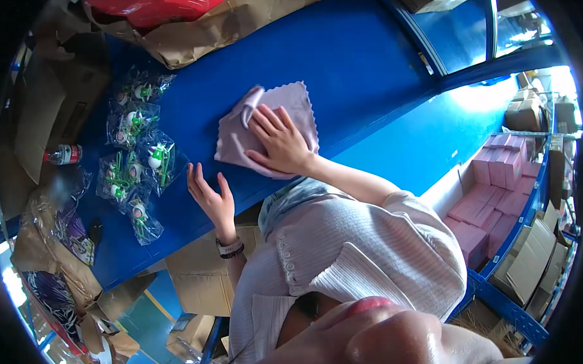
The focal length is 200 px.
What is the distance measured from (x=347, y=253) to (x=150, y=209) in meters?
0.452

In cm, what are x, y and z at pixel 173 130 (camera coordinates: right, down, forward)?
(-27.7, -12.1, 39.0)

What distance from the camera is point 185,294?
0.739m

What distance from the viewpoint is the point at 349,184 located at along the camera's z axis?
345 millimetres

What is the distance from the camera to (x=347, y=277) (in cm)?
17.8

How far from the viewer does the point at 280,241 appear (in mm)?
272

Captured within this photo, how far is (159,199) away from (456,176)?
2.408 meters

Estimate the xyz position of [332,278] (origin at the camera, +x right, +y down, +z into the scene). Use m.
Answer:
(0.043, 0.099, 0.183)

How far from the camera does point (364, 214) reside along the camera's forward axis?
9.44 inches

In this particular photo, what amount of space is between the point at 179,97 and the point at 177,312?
2229mm

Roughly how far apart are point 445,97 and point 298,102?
7.470 ft

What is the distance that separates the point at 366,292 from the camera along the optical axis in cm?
15.7

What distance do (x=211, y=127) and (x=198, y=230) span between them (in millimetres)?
236

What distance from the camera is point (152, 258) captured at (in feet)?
1.373

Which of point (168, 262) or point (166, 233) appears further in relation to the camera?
point (168, 262)

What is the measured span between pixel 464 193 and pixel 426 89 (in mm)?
2075

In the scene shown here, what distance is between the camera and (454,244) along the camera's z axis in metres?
0.165

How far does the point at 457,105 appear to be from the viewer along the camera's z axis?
61.94 inches

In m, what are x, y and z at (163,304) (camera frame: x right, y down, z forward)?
(-1.348, 1.310, 1.449)
